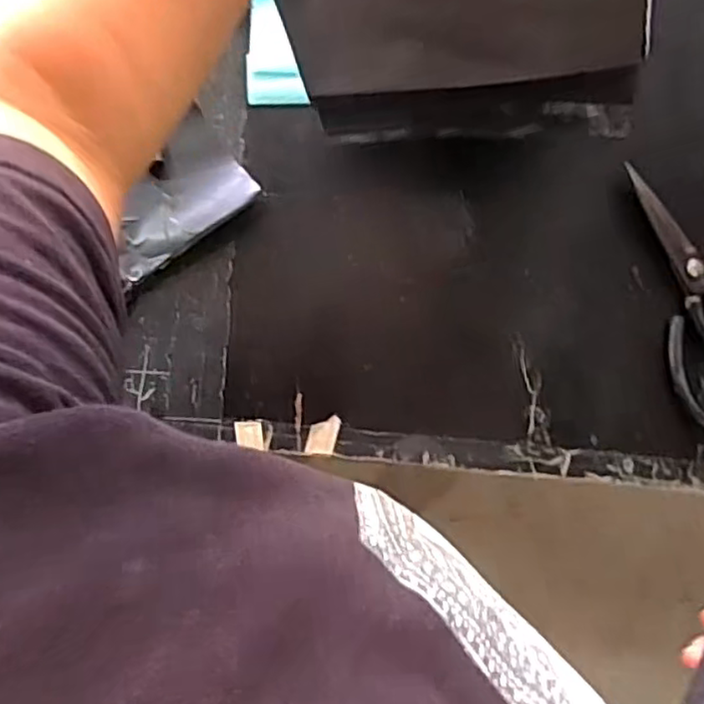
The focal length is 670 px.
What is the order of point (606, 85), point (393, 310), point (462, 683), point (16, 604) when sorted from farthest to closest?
point (393, 310) → point (606, 85) → point (462, 683) → point (16, 604)

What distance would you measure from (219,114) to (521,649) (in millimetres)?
430

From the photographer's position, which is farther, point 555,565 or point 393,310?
point 555,565

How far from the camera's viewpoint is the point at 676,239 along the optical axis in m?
0.539

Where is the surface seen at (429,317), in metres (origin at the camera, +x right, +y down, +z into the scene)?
(0.053, -0.027, 0.530)

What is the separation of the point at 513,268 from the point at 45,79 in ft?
1.237

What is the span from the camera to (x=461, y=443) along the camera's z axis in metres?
0.524

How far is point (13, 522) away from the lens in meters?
0.122

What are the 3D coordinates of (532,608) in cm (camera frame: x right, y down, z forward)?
(31.4, 46.9, 129.2)

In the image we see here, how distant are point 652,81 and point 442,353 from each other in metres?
0.259

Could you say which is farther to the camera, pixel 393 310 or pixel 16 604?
pixel 393 310

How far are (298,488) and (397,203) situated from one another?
32.7 cm

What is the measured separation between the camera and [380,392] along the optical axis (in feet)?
1.709

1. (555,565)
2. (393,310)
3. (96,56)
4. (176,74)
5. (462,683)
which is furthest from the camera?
(555,565)

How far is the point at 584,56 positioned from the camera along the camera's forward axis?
404 mm

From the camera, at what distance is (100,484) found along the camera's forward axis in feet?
0.481

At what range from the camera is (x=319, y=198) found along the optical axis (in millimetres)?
515

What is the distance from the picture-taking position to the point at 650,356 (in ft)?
1.771

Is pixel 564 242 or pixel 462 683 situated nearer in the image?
pixel 462 683

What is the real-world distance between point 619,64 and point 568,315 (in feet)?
0.625

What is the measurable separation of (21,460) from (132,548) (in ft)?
0.107

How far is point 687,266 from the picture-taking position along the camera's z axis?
53.9cm

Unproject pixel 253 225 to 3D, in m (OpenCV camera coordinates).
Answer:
(-0.080, -0.098, 0.514)
